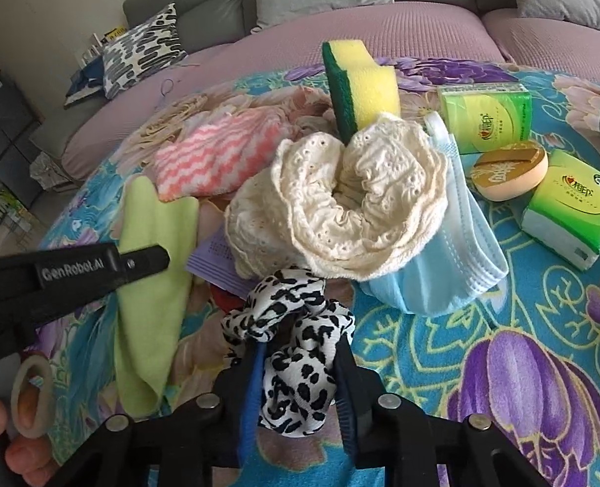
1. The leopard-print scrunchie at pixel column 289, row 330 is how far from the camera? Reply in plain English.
Depth: 4.3 inches.
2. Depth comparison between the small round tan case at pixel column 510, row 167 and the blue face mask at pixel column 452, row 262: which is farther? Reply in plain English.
Probably the small round tan case.
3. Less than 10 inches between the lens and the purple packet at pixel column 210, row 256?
yes
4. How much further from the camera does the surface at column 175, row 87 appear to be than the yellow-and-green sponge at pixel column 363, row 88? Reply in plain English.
The gap is 19.8 inches.
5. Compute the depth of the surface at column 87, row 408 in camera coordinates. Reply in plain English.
It's 5.9 inches away.
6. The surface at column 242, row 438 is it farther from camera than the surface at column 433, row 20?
no
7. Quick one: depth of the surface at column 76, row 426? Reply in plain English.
5.7 inches from the camera.
